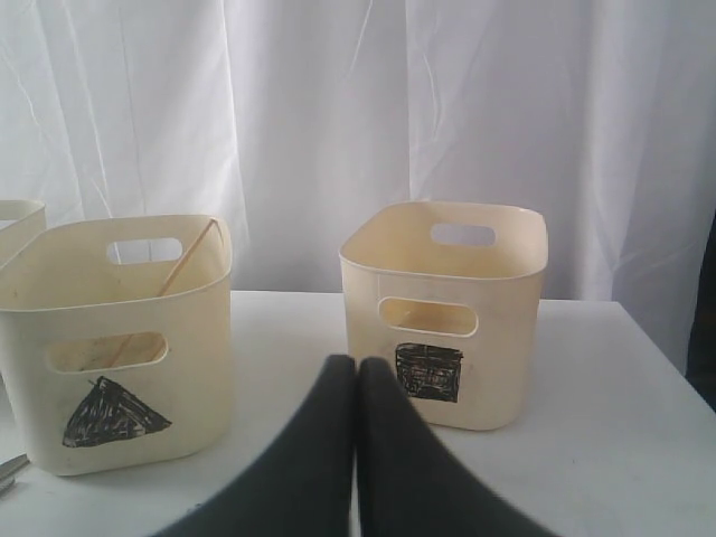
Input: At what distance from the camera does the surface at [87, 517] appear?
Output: Approx. 16.0 inches.
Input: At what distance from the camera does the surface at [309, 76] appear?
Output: Approx. 29.4 inches.
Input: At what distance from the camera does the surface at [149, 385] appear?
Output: Approx. 16.4 inches.
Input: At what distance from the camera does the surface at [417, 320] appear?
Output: Approx. 24.5 inches.
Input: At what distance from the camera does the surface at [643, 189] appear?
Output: Approx. 28.3 inches.
